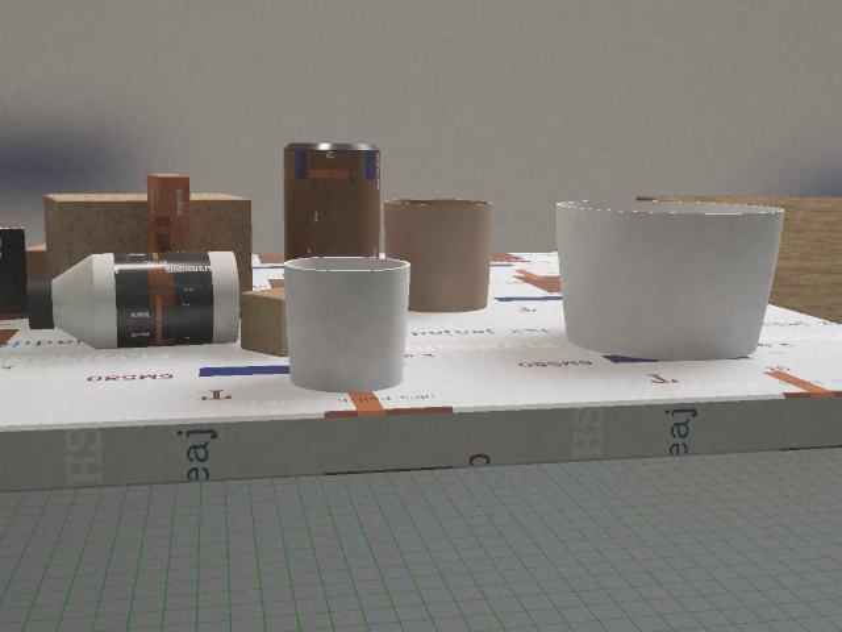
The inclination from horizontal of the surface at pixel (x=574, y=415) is 90°.
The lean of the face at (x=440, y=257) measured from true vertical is 2°.
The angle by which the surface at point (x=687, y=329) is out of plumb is 9°.
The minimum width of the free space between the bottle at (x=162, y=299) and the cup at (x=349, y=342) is 65 millimeters.
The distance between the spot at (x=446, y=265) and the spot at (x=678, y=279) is 207 millimeters.
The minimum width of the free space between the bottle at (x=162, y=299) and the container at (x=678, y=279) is 198 millimeters.
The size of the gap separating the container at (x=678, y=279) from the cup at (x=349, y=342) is 124 millimeters.
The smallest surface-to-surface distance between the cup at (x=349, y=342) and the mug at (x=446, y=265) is 185 millimeters.
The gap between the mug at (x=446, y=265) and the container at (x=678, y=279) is 86 millimeters.
